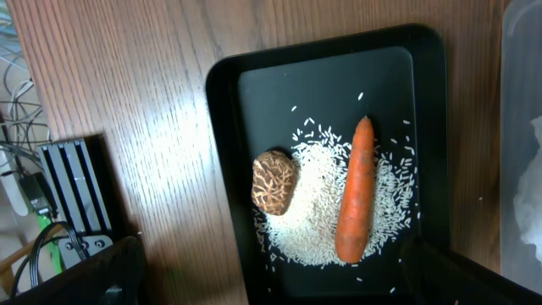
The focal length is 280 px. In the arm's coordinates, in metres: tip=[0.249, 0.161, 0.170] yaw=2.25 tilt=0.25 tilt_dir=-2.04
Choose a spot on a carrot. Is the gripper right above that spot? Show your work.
Carrot: pixel (356, 206)
Spot straight below the gripper: (291, 147)
Offset right in the picture ≈ 0.061 m
Offset up in the picture ≈ -0.047 m
Picture right, in the arm's axes = (cos(yaw), sin(yaw)) = (cos(2.25), sin(2.25)) = (-0.628, 0.778)
Picture up, in the arm's axes = (-sin(yaw), cos(yaw)) = (-0.778, -0.628)
Move = offset right * picture right + offset up * picture up = 0.061 * (-0.628, 0.778) + (-0.047) * (-0.778, -0.628) = (-0.002, 0.077) m
New position = tip + move = (0.249, 0.161) + (-0.002, 0.077) = (0.247, 0.238) m
Distance to move = sqrt((-0.002)^2 + 0.077^2) = 0.077 m
Lined up (within 0.02 m)? 0.077 >= 0.02, so no
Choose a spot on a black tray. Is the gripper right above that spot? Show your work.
Black tray: pixel (384, 63)
Spot straight below the gripper: (291, 147)
Offset right in the picture ≈ 0.079 m
Offset up in the picture ≈ 0.079 m
Picture right, in the arm's axes = (cos(yaw), sin(yaw)) = (cos(2.25), sin(2.25)) = (-0.628, 0.778)
Picture up, in the arm's axes = (-sin(yaw), cos(yaw)) = (-0.778, -0.628)
Move = offset right * picture right + offset up * picture up = 0.079 * (-0.628, 0.778) + 0.079 * (-0.778, -0.628) = (-0.111, 0.012) m
New position = tip + move = (0.249, 0.161) + (-0.111, 0.012) = (0.138, 0.173) m
Distance to move = sqrt((-0.111)^2 + 0.012^2) = 0.112 m
Lined up (within 0.02 m)? 0.112 >= 0.02, so no
